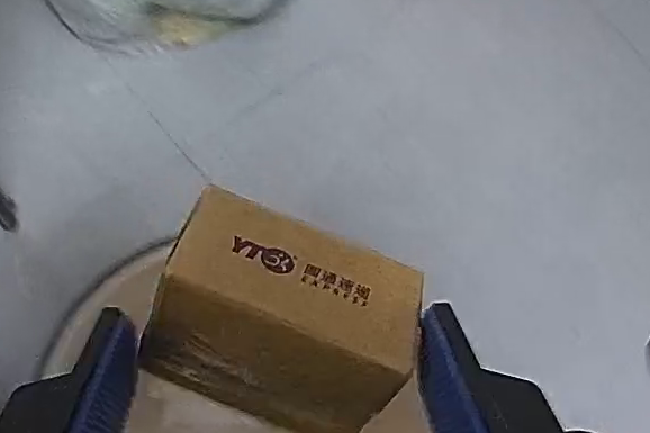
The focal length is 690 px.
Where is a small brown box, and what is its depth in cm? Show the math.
Location: (276, 318)
Endpoints: (163, 271), (409, 374)
Size in pixels = sqrt((409 - 163)^2 + (374 - 271)^2) = 267 px
Actual size: about 4.5 cm
Distance from the camera = focal length * actual size / size in pixels = 690 * 4.5 / 267 = 11.6 cm
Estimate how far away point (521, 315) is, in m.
0.880
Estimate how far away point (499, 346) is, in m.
0.853
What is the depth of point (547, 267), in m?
0.919
